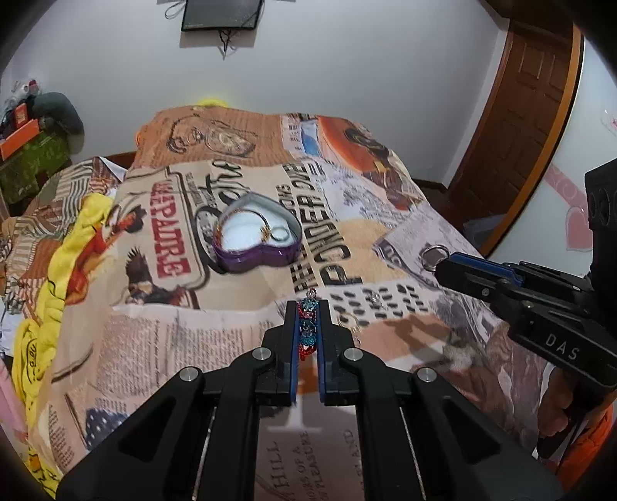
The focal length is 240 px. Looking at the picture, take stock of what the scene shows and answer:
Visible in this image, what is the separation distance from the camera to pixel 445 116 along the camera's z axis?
1490 mm

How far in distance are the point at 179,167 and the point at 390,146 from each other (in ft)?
5.393

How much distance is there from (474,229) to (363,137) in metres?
1.261

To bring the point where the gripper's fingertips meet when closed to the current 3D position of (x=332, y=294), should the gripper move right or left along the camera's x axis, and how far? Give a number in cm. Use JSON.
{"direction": "right", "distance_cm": 2.3}

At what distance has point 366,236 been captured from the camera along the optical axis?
288mm

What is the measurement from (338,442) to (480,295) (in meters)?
0.123

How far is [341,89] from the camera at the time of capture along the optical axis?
1223 millimetres

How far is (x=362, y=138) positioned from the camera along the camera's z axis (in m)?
0.695

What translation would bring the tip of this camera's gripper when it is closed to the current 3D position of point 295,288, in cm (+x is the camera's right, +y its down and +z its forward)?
(-1.3, 0.4, 9.9)

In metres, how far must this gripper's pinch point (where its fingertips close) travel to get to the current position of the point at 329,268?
0.112

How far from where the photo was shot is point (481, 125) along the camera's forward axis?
56.75 inches

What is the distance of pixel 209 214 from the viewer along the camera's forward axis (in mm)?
290

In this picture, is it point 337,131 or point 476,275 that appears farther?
point 337,131

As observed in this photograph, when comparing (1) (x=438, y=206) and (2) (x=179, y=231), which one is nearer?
(2) (x=179, y=231)

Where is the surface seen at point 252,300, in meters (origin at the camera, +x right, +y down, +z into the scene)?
(-0.057, 0.053, 0.230)

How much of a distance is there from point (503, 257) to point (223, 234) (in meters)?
1.343

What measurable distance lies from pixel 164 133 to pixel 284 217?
407 mm

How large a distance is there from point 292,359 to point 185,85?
144.5 centimetres

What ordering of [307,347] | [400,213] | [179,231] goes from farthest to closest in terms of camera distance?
[400,213] > [179,231] > [307,347]

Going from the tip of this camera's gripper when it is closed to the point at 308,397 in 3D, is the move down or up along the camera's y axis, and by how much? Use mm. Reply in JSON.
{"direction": "down", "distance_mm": 66}

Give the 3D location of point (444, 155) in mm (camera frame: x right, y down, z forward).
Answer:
(1254, -857, 1815)

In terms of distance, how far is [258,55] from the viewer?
0.952 metres

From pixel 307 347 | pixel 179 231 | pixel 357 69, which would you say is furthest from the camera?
pixel 357 69

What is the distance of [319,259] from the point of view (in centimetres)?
25.7

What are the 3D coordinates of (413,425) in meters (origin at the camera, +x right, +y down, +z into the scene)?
(0.033, 0.056, 0.054)

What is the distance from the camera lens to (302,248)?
29.2 cm

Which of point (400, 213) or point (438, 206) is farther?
point (438, 206)
